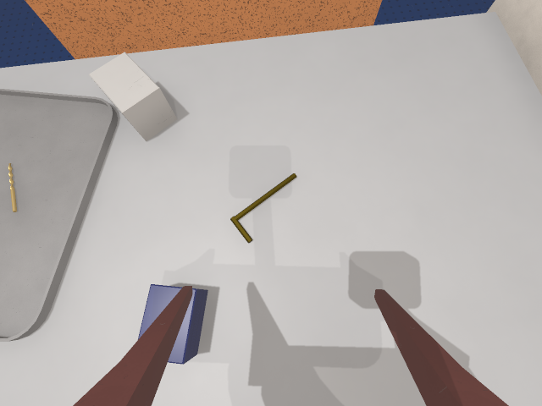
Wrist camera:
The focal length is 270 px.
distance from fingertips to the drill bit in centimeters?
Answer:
around 29.9 cm
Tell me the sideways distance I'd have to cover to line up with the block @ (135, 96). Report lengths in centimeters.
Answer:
13.4 cm left
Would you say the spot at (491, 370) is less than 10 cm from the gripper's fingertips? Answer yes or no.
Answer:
no
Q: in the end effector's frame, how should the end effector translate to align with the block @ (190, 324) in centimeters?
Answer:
6.7 cm left and 5.0 cm down
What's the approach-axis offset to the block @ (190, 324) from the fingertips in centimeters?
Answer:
around 2.9 cm
